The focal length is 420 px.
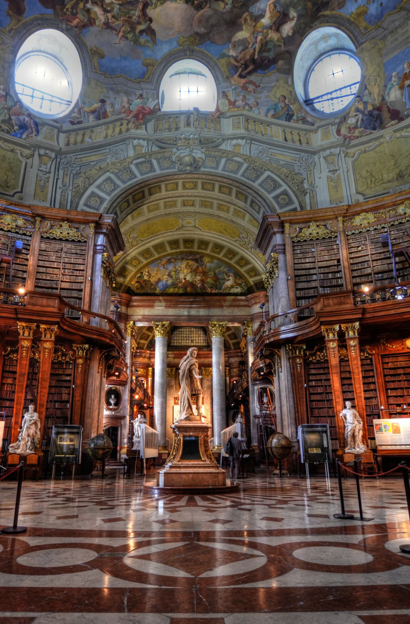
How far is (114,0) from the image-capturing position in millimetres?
17061

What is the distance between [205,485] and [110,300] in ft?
43.2

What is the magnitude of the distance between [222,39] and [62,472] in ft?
60.1

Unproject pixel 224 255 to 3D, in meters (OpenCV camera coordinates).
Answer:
(1.07, -3.20, 23.80)

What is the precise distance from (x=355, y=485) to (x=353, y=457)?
7.27ft

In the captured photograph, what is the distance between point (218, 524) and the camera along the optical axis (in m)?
4.18

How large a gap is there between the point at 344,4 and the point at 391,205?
28.1 ft

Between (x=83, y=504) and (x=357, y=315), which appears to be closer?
(x=83, y=504)

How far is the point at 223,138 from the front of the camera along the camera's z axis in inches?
725

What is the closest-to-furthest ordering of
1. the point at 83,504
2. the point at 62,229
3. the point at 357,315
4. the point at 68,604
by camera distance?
the point at 68,604, the point at 83,504, the point at 357,315, the point at 62,229

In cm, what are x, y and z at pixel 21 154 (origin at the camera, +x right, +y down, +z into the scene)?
(-725, -620, 1630)

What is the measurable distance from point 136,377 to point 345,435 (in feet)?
61.9

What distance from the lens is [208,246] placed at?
2376cm

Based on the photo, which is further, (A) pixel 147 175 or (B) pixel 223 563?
(A) pixel 147 175

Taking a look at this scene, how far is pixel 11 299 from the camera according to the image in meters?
13.4

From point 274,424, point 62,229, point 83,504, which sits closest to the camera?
point 83,504

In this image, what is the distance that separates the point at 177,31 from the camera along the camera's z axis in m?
18.2

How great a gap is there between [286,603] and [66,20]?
68.9 ft

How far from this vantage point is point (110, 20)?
1736 cm

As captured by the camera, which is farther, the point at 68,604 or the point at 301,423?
the point at 301,423

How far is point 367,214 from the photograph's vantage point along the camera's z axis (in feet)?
52.4

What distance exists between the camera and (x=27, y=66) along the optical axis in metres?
17.4

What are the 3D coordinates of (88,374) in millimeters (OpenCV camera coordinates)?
(-4186, 2255, 14698)
